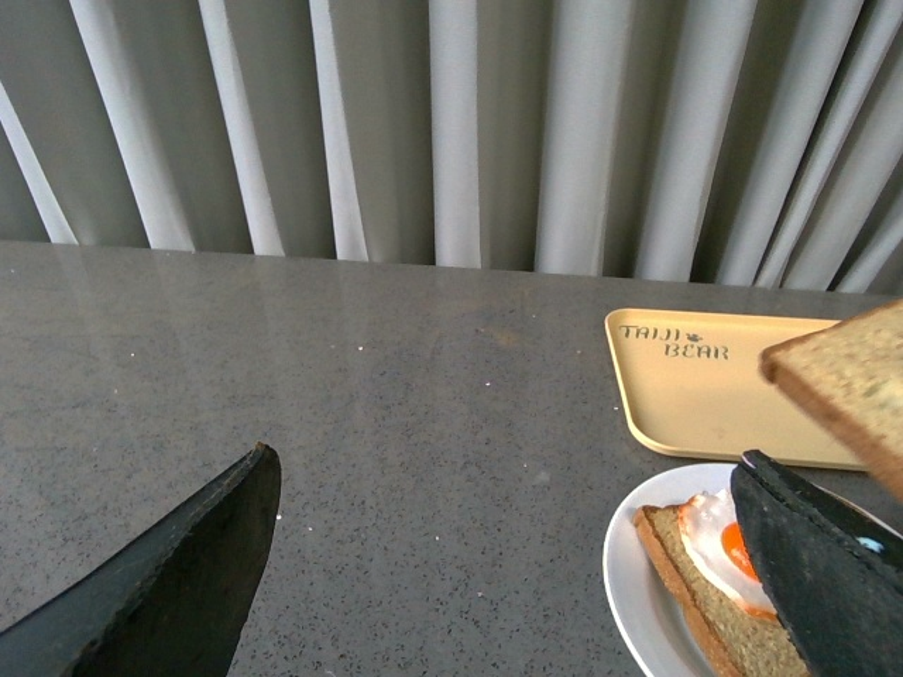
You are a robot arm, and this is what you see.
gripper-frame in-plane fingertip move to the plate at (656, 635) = 10.0 centimeters right, 21.2 centimeters down
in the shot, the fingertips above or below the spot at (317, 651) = above
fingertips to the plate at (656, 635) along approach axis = 10.2 centimeters
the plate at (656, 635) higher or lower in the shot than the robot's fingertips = lower
